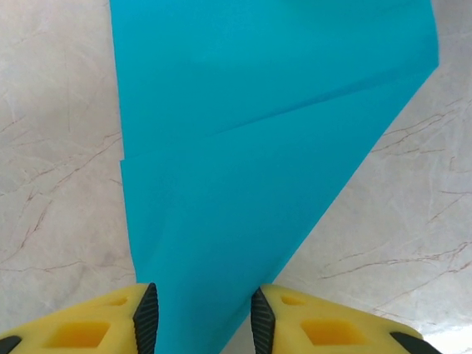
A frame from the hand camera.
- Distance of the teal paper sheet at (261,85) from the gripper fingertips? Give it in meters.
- 0.078 m.
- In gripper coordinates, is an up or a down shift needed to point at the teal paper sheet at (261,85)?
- Up.
